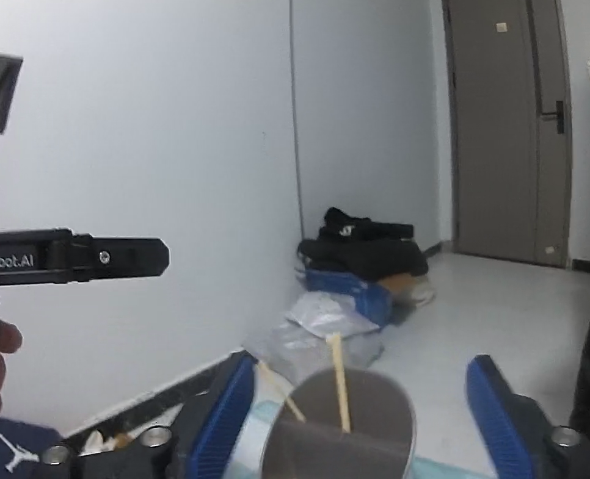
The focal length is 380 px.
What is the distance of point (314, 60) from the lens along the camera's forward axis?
1.49 metres

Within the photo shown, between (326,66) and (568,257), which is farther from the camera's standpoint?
(568,257)

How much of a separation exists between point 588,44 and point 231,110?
6.933ft

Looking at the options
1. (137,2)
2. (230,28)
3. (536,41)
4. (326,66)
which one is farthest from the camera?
(536,41)

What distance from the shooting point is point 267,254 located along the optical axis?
1.42m

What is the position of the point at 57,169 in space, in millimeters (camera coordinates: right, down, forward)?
(-649, -192, 856)

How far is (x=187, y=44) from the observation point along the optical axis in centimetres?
106.9

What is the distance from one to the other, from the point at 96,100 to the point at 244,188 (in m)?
0.60

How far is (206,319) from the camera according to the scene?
1245 mm

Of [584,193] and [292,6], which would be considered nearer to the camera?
[292,6]

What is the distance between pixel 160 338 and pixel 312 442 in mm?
994

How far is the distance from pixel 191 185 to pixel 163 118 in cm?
23.1

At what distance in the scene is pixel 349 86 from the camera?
1.68m

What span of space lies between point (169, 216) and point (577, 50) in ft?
7.83

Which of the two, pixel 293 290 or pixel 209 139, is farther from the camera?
pixel 293 290

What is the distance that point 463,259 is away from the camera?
2.39 meters

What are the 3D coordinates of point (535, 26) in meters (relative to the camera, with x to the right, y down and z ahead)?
(1.447, -1.411, 1.752)

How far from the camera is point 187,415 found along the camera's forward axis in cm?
8.8

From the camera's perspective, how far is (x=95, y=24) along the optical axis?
844 mm

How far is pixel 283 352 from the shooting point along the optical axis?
4.098 feet

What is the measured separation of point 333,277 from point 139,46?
42.12 inches

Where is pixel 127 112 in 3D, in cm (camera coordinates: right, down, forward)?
(-49.9, -36.6, 97.7)

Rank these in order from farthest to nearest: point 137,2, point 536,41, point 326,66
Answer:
1. point 536,41
2. point 326,66
3. point 137,2
